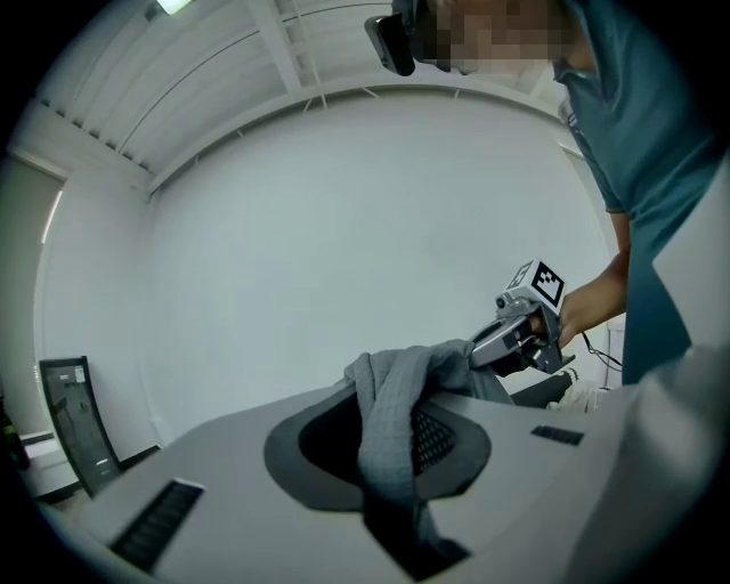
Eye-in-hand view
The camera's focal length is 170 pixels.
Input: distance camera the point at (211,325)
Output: Roughly 76.7 centimetres from the viewpoint.
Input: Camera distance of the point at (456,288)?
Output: Maybe 69.9 centimetres.
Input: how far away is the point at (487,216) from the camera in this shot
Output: I'd estimate 71.6 centimetres.
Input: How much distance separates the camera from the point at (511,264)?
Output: The camera is 68.6 centimetres from the point at (511,264).
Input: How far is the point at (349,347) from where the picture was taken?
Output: Close to 70.7 centimetres.
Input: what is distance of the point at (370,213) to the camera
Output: It's roughly 76.2 centimetres from the lens.
